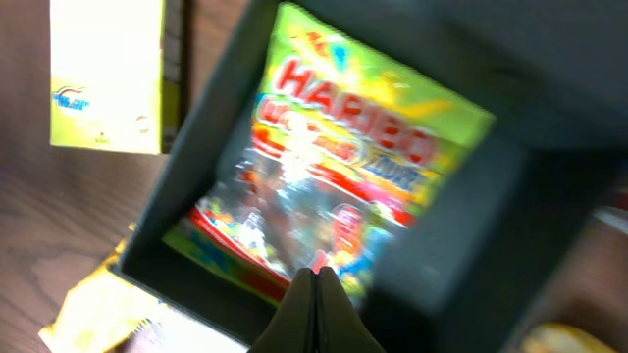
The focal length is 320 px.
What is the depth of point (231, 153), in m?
0.216
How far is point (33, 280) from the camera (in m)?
0.250
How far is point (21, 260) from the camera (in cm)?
24.9
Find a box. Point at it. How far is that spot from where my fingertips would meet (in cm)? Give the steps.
Where the fingertips would meet: pixel (310, 292), depth ≈ 9.5 cm
Box: pixel (114, 37), depth ≈ 20.0 cm
Ahead = object depth - fingertip depth = 20.0 - 9.5 = 10.5 cm
Right of the fingertips ≈ -12.4 cm
Down from the fingertips ≈ -12.2 cm
Total distance = √(ahead² + right² + down²) = √(10.5² + (-12.4)² + (-12.2)²) = 20.3 cm
